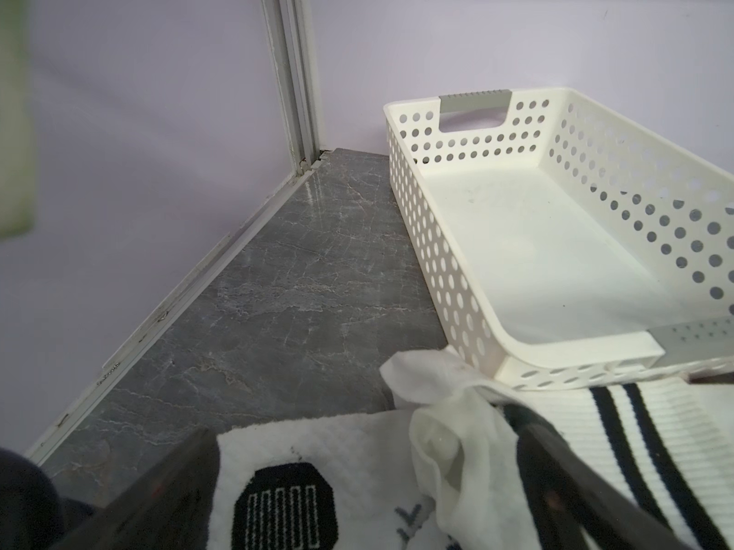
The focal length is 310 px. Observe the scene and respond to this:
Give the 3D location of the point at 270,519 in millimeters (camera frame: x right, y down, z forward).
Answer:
(-47, 111, 150)

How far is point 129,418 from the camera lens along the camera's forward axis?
0.199 metres

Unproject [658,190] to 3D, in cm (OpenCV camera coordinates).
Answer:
(23.8, -6.5, 25.8)

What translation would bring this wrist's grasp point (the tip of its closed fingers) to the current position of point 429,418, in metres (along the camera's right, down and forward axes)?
(0.032, 0.015, 0.054)

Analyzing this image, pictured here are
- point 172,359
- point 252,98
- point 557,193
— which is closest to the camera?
point 172,359

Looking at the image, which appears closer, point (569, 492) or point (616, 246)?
point (569, 492)

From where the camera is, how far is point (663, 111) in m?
0.327

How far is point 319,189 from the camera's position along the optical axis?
1.235ft

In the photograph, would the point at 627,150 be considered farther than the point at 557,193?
No

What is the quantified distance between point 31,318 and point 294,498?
0.232m

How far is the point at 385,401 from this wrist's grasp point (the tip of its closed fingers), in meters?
0.110

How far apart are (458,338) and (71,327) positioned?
0.297 metres

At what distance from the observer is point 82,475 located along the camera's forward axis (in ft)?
0.580

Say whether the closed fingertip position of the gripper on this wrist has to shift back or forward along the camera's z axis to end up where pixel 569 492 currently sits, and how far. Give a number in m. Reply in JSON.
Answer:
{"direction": "back", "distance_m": 0.025}

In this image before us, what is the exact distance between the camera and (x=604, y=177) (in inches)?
11.92

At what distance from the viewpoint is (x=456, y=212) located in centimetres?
32.7

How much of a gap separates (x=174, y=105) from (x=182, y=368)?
0.239 metres

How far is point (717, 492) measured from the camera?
14.6 centimetres

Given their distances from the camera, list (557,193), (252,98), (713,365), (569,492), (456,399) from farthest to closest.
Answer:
(252,98) > (557,193) > (713,365) > (456,399) > (569,492)

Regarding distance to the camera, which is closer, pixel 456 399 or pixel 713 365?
pixel 456 399

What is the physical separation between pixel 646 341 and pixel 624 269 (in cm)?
17.3

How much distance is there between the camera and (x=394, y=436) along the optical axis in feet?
0.584

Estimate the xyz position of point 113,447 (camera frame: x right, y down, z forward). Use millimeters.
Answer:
(-155, 99, 187)

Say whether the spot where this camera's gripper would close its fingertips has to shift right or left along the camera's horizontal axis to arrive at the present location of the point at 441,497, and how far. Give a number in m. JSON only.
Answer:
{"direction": "right", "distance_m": 0.035}

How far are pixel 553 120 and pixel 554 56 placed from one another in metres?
0.060

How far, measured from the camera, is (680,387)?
6.78 inches

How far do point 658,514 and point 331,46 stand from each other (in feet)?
1.631
